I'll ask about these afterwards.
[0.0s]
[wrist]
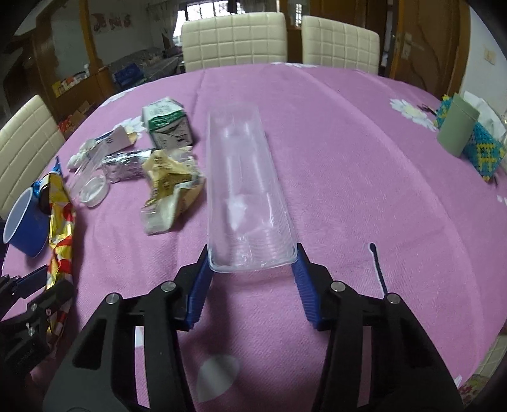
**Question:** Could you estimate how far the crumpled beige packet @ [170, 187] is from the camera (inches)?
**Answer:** ~5.5 inches

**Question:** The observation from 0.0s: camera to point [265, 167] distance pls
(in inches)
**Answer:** ~7.0 inches

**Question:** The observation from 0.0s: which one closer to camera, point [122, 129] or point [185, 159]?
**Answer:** Point [185, 159]

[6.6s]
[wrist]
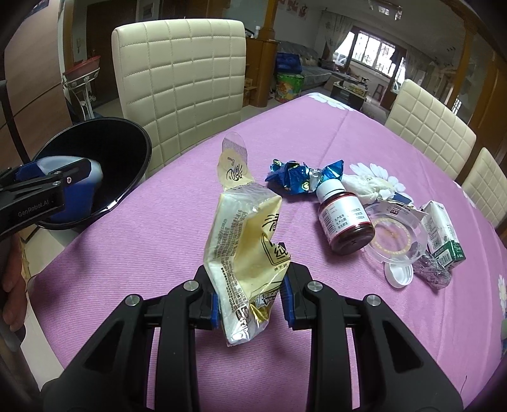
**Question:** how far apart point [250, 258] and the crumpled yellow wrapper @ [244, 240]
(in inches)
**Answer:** ~0.4 inches

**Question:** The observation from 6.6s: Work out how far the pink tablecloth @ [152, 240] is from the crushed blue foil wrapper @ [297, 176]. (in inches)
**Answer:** ~6.0 inches

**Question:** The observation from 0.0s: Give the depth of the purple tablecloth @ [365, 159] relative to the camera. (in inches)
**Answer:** ~7.4 inches

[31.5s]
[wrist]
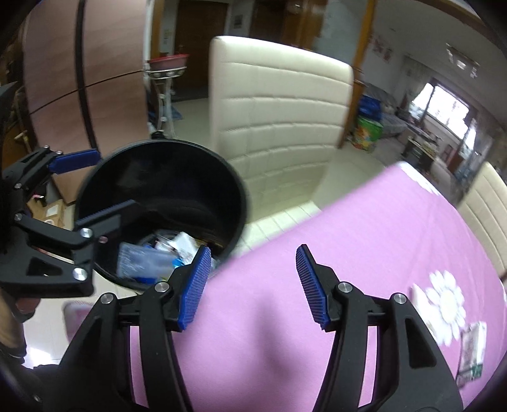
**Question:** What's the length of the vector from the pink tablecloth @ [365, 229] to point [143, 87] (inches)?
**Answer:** ~50.2 inches

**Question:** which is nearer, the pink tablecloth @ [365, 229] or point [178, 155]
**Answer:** The pink tablecloth @ [365, 229]

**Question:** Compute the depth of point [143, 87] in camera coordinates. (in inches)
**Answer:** ~34.9 inches

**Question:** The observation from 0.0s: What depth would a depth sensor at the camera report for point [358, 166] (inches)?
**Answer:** ~7.1 inches

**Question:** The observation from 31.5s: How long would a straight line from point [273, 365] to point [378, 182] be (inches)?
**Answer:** ~14.5 inches

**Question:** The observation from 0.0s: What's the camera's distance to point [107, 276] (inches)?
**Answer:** ~4.6 inches

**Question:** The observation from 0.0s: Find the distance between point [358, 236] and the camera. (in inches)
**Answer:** ~5.2 inches

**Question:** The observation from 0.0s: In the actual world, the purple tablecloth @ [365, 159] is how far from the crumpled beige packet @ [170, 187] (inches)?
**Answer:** ~7.7 inches

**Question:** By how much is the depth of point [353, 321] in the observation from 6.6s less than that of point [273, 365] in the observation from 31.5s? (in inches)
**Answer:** 2.1 inches

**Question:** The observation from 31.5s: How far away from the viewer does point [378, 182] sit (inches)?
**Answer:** ~13.3 inches

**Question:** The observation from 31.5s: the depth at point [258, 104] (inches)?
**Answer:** ~13.7 inches

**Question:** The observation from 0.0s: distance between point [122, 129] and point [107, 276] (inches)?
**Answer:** ~7.6 inches

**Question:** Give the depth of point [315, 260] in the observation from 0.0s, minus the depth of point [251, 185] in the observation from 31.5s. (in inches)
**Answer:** -14.4 inches

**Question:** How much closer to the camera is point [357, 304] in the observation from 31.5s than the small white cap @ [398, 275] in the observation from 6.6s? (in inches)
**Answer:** 3.6 inches

